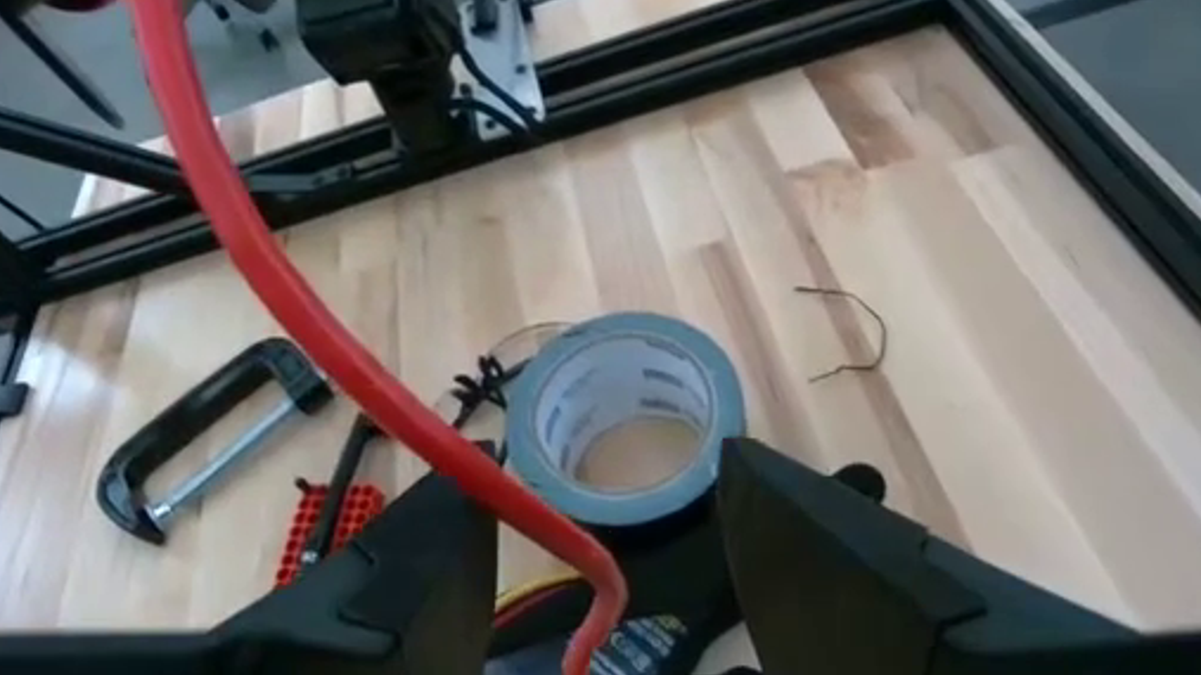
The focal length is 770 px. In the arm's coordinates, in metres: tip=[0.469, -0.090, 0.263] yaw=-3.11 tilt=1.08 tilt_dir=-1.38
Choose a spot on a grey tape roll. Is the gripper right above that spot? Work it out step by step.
Grey tape roll: pixel (636, 365)
Going straight down, the gripper lands: below the picture
Offset right in the picture ≈ -0.016 m
Offset up in the picture ≈ 0.179 m
Picture right, in the arm's axes = (cos(yaw), sin(yaw)) = (cos(-3.11), sin(-3.11)) = (-1.000, -0.032)
Picture up, in the arm's axes = (-sin(yaw), cos(yaw)) = (0.032, -1.000)
Move = offset right · picture right + offset up · picture up = -0.016 · (-1.000, -0.032) + 0.179 · (0.032, -1.000) = (0.022, -0.178) m
New position = tip + move = (0.469, -0.090) + (0.022, -0.178) = (0.491, -0.268) m
Length of the move = √(0.022² + (-0.178)²) = 0.179 m
Lined up (within 0.02 m)? 0.179 ≥ 0.02, so no
